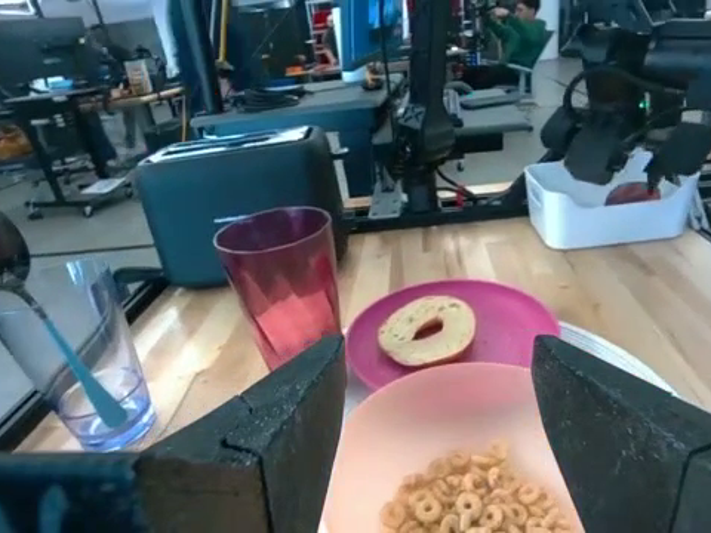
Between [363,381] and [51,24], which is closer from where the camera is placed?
[363,381]

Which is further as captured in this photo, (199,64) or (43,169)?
(43,169)

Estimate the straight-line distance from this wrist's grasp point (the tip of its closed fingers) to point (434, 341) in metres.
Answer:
0.336

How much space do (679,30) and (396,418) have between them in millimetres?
432

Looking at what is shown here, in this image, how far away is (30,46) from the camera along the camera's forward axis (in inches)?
145.57

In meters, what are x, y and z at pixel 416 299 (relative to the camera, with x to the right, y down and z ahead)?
(0.067, 0.036, 0.516)

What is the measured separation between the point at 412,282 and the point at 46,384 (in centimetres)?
37.8

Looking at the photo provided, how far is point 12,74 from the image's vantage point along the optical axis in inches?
145.75

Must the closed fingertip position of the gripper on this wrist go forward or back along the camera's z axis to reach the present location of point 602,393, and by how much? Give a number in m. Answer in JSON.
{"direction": "back", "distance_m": 0.035}

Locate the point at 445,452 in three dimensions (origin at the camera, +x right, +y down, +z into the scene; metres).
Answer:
(0.061, 0.127, 0.322)

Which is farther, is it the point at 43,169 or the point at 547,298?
the point at 43,169

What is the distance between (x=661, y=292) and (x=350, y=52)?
2.741 feet

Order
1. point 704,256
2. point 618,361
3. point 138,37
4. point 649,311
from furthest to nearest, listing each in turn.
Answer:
point 138,37 > point 704,256 > point 649,311 > point 618,361

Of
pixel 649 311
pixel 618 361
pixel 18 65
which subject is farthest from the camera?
pixel 18 65

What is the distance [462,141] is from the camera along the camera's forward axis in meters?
1.070

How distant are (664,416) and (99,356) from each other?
1.310 ft

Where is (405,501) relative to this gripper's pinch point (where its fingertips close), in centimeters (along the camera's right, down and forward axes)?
(1.2, 12.7, 18.8)

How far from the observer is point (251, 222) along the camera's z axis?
40.5 centimetres

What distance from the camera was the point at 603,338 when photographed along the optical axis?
0.435m

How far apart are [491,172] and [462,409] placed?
0.854m

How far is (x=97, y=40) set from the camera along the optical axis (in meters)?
4.026

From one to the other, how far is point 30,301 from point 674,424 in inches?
17.09

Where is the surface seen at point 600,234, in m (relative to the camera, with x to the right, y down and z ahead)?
(0.311, -0.041, 0.584)

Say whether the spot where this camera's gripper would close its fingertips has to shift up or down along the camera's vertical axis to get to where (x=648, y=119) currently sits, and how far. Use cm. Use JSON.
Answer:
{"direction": "up", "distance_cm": 17.5}

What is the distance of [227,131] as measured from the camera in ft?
3.686

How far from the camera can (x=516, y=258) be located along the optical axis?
607 mm

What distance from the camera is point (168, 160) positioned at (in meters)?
0.593
